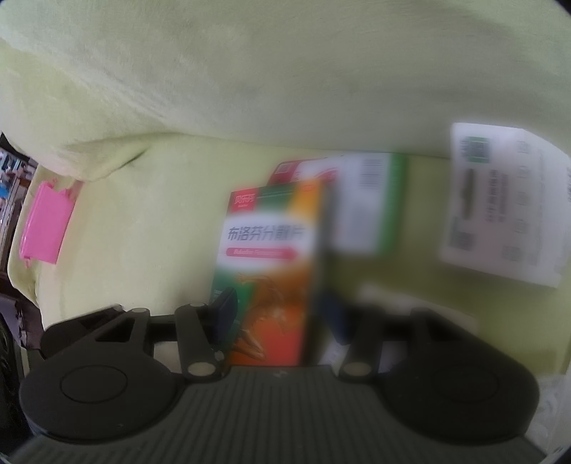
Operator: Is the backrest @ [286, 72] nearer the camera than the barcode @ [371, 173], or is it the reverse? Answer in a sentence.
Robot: Of the backrest @ [286, 72] and the barcode @ [371, 173], the one in front from the camera's view is the backrest.
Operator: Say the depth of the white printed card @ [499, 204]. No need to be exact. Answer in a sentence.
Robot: From where the picture was taken, the white printed card @ [499, 204] is about 4 in away.
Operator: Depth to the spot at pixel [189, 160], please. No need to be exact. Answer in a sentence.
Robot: The camera is separated from the spot at pixel [189, 160] by 13 in.
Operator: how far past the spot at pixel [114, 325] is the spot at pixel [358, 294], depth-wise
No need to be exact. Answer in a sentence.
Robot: The spot at pixel [358, 294] sits deeper in the scene than the spot at pixel [114, 325], by 4 in.
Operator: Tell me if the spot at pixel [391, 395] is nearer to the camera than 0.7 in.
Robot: No.
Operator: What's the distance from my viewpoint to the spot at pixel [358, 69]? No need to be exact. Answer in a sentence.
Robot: The camera is separated from the spot at pixel [358, 69] by 4 in.
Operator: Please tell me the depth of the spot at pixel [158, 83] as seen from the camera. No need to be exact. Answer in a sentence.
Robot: The spot at pixel [158, 83] appears at a camera distance of 7 in.
